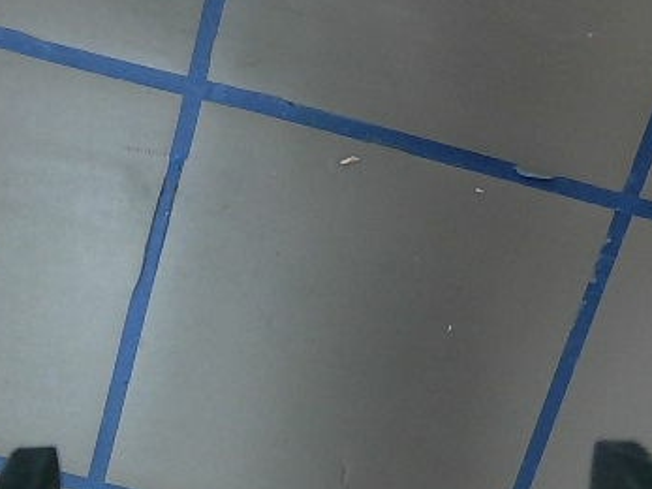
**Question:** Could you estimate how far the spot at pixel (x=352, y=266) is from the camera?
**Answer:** Approximately 482 millimeters.

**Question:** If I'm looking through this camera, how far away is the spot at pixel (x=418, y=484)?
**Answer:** Approximately 515 millimeters.

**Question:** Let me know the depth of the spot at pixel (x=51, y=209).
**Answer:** Approximately 463 millimeters.

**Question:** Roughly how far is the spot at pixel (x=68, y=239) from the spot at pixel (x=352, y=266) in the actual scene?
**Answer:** Approximately 155 millimeters.

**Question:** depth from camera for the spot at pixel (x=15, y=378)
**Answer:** Approximately 483 millimeters.

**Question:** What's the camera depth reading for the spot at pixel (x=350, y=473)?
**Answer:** Approximately 510 millimeters.

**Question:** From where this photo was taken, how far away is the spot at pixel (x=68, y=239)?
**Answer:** Approximately 467 millimeters.

